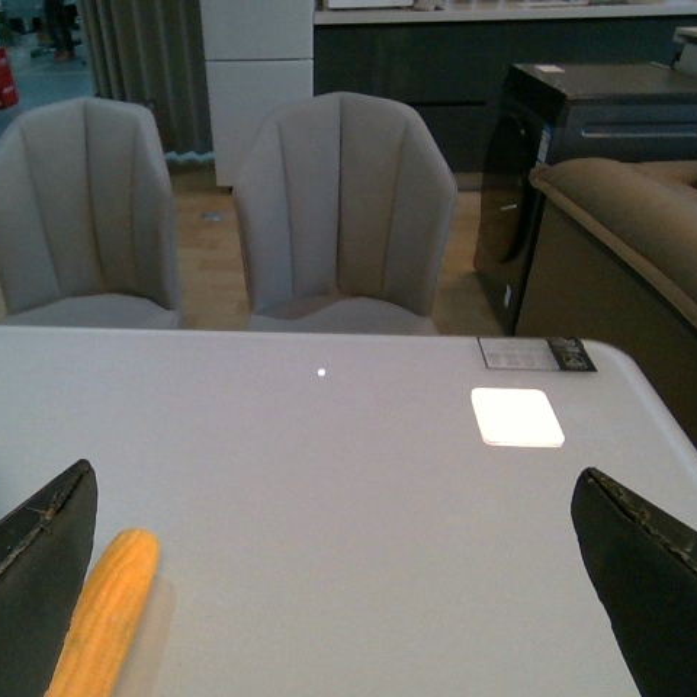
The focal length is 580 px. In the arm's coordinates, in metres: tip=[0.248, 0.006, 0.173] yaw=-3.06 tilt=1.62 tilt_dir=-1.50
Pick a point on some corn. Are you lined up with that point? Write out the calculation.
Corn: pixel (106, 610)
Spot straight below the gripper: below the image
Gap right in the image: about -0.139 m
Gap up in the image: about 0.194 m
Image right, in the arm's axes = (cos(yaw), sin(yaw)) = (cos(-3.06), sin(-3.06)) = (-0.997, -0.082)
Image up, in the arm's axes = (-sin(yaw), cos(yaw)) = (0.082, -0.997)
Move = gap right * image right + gap up * image up = -0.139 * (-0.997, -0.082) + 0.194 * (0.082, -0.997) = (0.154, -0.182) m
Target = tip + move = (0.248, 0.006) + (0.154, -0.182) = (0.402, -0.176) m
Distance to move = sqrt(0.154^2 + (-0.182)^2) = 0.238 m
Lined up (within 0.02 m)? 0.238 >= 0.02, so no
